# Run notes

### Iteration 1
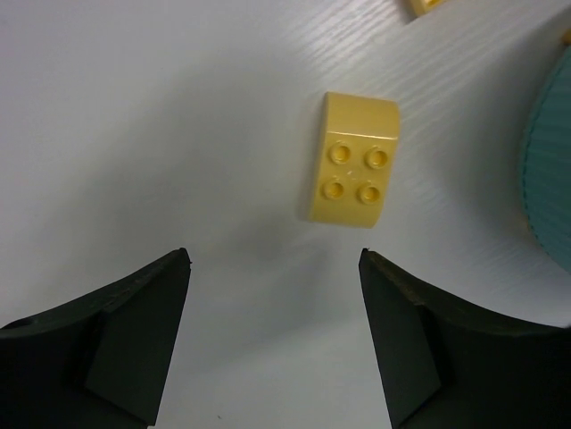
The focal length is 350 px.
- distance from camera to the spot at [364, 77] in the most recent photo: 157 mm

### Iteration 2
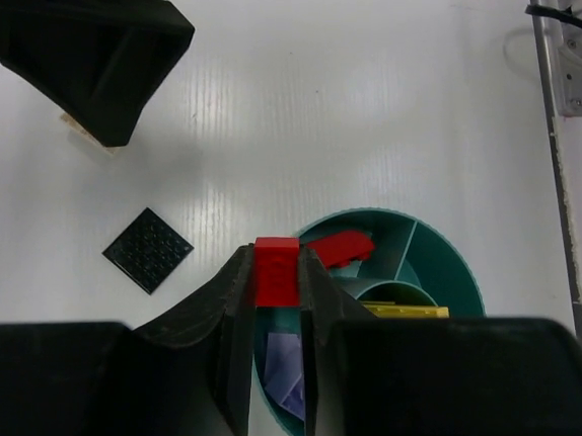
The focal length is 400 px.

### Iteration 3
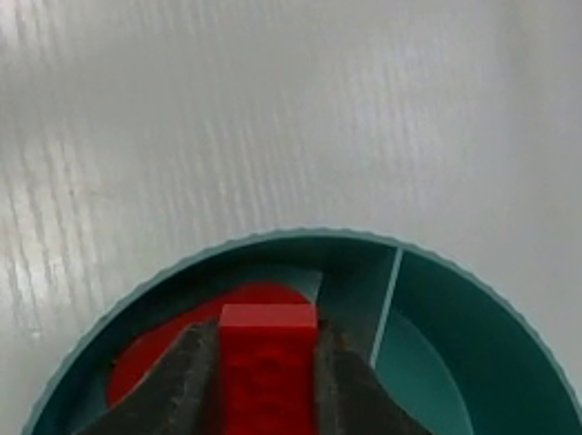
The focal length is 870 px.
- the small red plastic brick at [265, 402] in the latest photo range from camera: 141 mm

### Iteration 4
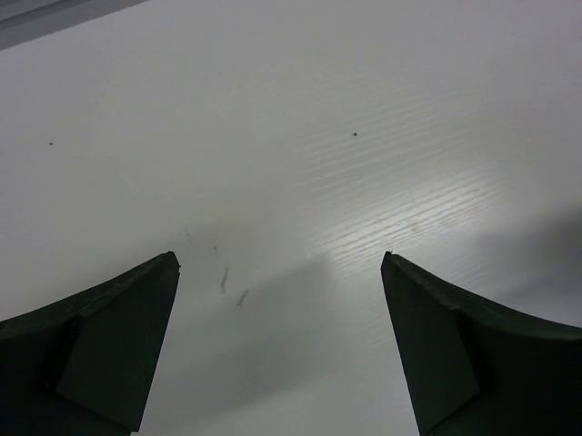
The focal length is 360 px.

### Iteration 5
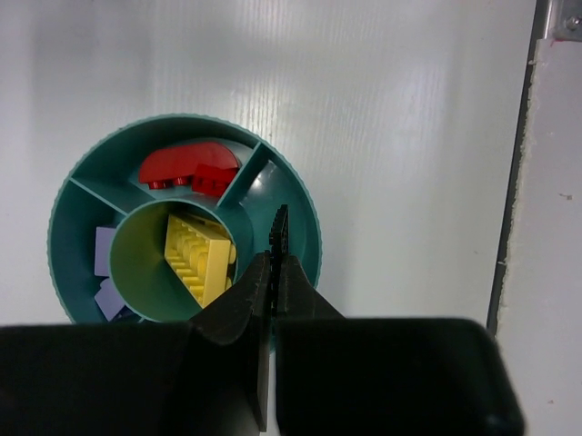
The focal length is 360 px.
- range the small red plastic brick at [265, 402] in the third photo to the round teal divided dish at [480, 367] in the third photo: 132 mm
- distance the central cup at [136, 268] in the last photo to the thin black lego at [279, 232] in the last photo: 95 mm
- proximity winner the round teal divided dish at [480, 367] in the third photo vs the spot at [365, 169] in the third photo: the round teal divided dish at [480, 367] in the third photo
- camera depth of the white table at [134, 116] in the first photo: 162 mm
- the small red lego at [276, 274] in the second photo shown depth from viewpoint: 141 mm
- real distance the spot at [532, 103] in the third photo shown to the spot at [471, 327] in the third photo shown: 124 mm
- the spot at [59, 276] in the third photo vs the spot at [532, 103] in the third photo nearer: the spot at [59, 276] in the third photo
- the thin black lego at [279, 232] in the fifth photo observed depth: 140 mm
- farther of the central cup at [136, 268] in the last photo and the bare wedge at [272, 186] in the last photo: the bare wedge
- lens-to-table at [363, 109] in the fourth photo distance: 257 mm
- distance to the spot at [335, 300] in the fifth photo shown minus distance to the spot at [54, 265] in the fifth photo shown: 102 mm
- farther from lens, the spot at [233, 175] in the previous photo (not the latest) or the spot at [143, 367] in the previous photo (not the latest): the spot at [233, 175] in the previous photo (not the latest)
